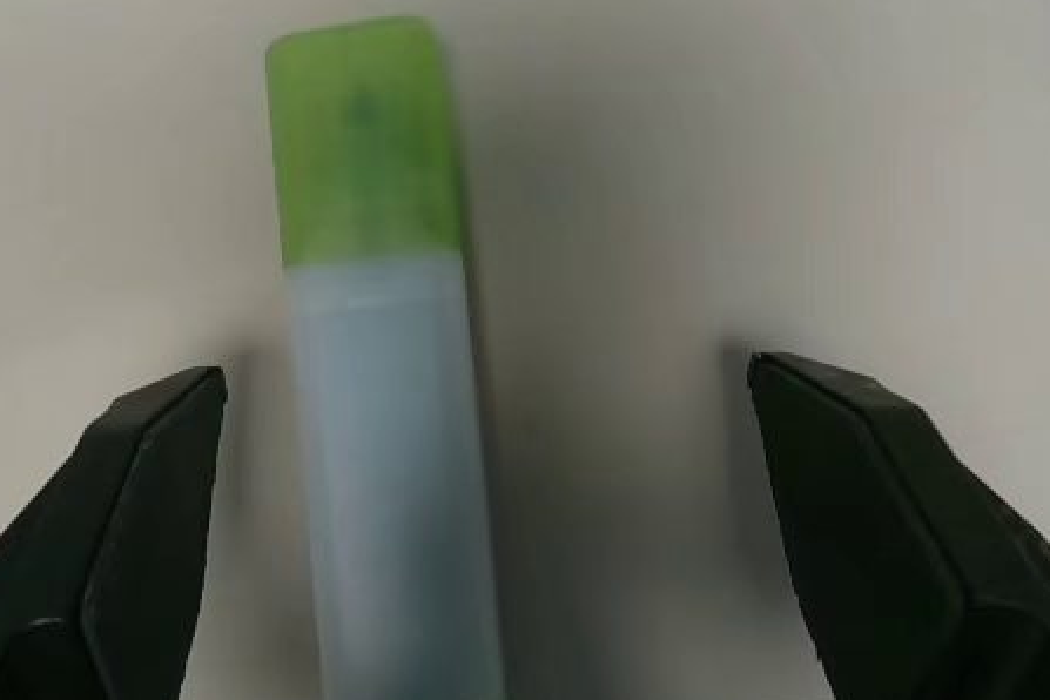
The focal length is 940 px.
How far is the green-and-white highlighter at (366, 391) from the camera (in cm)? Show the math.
Real size ≈ 2.5 cm
Edges: (300, 397), (475, 382)
Size in pixels = √((475 - 300)² + (397 - 382)²) = 176 px
Depth = focal length × real size / size in pixels = 940 × 2.5 / 176 = 13.4 cm
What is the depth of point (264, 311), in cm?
13.6
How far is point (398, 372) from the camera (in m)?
0.13
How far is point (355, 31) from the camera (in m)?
0.14
